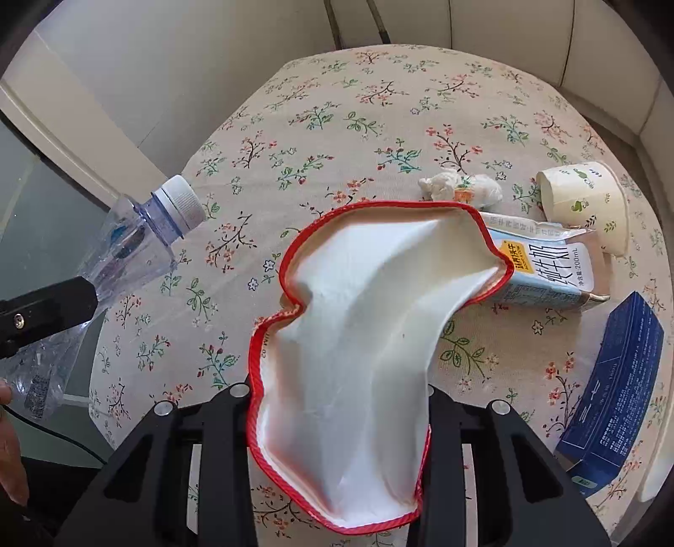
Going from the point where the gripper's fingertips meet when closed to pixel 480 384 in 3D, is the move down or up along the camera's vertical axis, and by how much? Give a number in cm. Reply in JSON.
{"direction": "down", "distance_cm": 2.6}

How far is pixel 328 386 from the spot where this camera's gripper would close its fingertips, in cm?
5.6

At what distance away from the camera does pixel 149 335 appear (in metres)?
0.198

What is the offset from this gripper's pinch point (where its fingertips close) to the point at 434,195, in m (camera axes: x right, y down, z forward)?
(0.067, -0.091, 0.028)

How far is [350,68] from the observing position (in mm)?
262

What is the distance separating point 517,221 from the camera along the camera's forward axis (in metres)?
0.130

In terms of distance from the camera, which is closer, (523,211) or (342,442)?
(342,442)

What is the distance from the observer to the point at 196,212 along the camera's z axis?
0.368 feet

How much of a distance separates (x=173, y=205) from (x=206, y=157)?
211 mm

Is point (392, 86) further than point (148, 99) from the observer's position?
No

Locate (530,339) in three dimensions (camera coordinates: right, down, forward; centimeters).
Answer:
(12.4, 3.8, 12.4)

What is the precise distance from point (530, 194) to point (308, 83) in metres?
0.295

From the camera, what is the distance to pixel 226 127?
0.287 m

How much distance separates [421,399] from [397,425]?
0.035 ft

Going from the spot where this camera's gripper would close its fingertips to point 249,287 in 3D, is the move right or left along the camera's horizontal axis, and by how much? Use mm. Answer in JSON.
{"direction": "left", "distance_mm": 62}

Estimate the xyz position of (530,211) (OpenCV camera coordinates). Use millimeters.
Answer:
(152, -51, 151)

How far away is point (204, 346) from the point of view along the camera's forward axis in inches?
7.05

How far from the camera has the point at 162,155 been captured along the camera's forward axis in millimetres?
351

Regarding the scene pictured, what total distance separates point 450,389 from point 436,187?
0.127m

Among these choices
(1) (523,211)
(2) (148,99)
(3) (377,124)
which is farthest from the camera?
(2) (148,99)

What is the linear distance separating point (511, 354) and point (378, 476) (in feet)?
0.382

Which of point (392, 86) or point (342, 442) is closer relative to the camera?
point (342, 442)

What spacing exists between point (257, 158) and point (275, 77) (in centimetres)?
22.1

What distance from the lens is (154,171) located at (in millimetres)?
261

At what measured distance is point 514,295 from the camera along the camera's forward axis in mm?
121

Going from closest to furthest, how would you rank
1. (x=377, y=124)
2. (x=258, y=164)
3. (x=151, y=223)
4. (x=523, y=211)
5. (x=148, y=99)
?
(x=151, y=223), (x=523, y=211), (x=377, y=124), (x=258, y=164), (x=148, y=99)

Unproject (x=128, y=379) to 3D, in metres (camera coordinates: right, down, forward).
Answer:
(-0.206, 0.103, 0.187)
